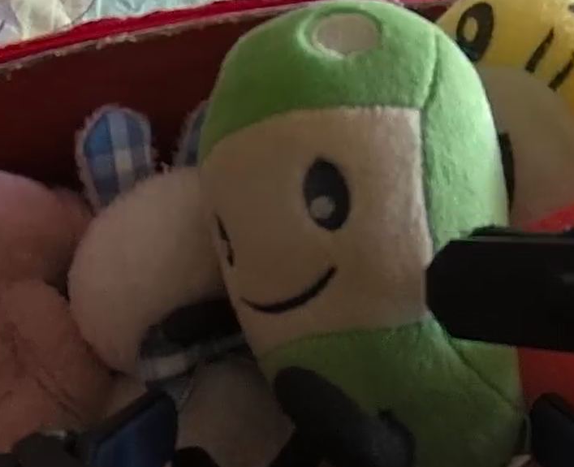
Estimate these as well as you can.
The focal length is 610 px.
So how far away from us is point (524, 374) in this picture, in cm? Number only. 12.7
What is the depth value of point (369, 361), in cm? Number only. 12.0
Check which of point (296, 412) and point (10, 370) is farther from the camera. point (10, 370)
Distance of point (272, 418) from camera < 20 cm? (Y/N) Y
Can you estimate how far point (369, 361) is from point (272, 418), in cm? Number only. 4.7
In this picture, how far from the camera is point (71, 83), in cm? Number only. 20.0
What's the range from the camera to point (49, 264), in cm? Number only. 18.8
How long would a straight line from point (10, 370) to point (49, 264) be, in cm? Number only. 3.8
